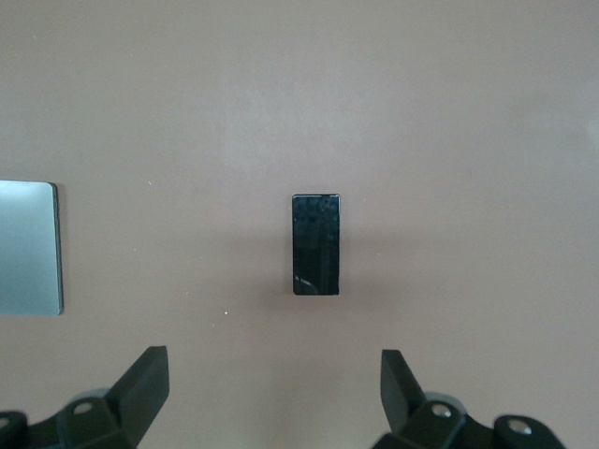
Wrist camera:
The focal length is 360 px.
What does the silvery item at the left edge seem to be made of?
Metal, by its look

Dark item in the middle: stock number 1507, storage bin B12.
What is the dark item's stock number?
1507

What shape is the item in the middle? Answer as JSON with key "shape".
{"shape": "rectangle"}

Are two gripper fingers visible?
Yes, at the bottom.

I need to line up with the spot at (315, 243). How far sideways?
right 3.6cm

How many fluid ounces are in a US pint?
There are 16 US fluid ounces in a US pint.

